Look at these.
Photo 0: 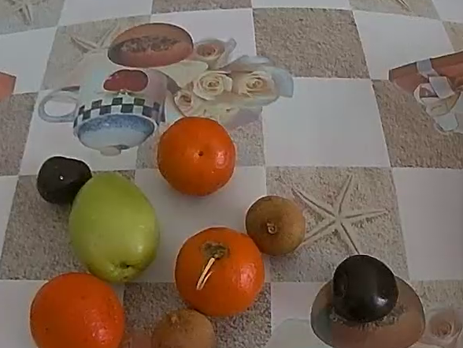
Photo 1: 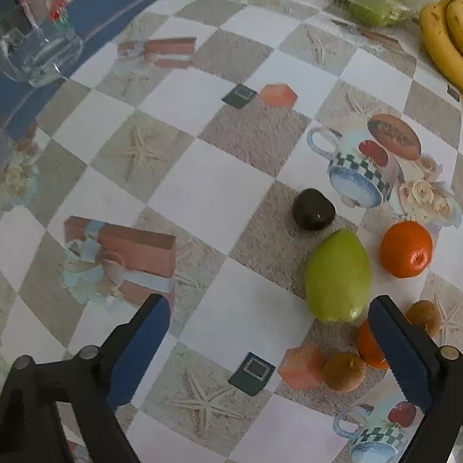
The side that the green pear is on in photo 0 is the left.
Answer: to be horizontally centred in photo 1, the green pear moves left.
